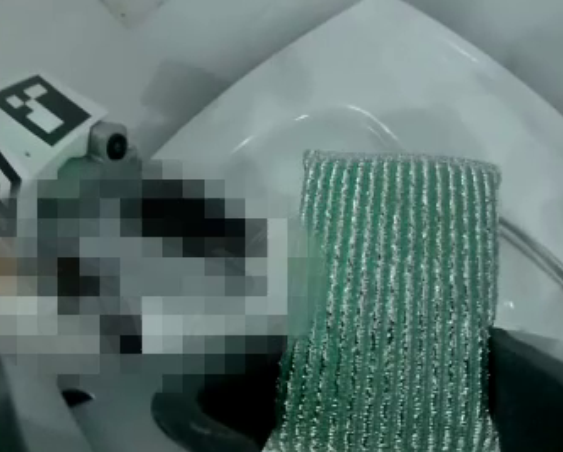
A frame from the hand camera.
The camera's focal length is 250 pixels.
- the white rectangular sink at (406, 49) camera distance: 0.175 m
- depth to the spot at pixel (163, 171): 0.316 m
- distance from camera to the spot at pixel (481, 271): 0.066 m
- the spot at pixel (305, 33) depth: 0.274 m
